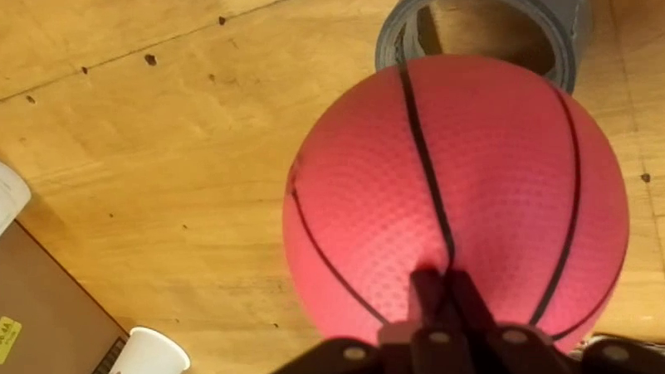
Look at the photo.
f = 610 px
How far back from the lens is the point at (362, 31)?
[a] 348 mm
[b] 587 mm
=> [a] 348 mm
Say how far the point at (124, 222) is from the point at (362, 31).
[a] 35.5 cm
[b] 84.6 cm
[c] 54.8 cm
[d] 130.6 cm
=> [a] 35.5 cm
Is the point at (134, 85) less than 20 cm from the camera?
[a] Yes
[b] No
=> [b] No
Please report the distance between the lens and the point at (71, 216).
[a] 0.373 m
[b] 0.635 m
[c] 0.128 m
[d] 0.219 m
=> [b] 0.635 m
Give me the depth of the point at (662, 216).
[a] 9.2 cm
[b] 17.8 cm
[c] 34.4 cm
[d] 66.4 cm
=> [c] 34.4 cm
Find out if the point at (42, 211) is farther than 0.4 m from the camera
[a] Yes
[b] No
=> [a] Yes
